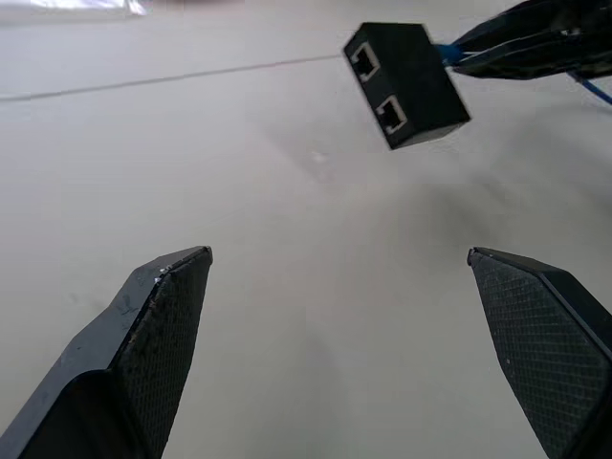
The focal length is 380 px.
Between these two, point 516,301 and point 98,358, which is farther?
point 516,301

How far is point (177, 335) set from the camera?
0.076m

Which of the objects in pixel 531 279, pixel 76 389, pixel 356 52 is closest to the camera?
pixel 76 389

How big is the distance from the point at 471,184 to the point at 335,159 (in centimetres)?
9.1

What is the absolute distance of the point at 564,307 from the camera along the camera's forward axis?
0.066m

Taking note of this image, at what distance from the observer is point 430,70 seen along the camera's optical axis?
16.2 centimetres

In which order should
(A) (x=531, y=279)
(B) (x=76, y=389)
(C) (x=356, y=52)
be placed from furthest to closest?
(C) (x=356, y=52) → (A) (x=531, y=279) → (B) (x=76, y=389)

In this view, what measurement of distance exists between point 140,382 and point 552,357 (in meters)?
0.073

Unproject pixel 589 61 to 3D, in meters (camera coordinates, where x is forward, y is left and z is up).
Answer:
(0.176, -0.137, 0.082)

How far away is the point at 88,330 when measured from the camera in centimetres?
6.3

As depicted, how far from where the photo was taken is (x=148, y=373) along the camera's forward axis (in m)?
0.064

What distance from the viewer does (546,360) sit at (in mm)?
69

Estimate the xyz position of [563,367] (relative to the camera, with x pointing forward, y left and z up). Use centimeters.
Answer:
(6.4, -4.5, -2.4)

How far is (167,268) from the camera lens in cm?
7.6

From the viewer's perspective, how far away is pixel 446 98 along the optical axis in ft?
0.527

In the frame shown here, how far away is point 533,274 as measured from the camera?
7.5 cm

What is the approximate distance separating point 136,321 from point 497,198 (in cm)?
23.4

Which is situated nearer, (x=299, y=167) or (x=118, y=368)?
(x=118, y=368)

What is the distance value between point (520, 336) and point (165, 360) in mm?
72

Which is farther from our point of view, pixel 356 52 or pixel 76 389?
pixel 356 52

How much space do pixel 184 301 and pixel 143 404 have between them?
0.075ft

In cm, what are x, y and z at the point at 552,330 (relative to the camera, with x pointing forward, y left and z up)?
(6.7, -4.5, -1.8)

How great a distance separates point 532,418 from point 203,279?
8.0 cm
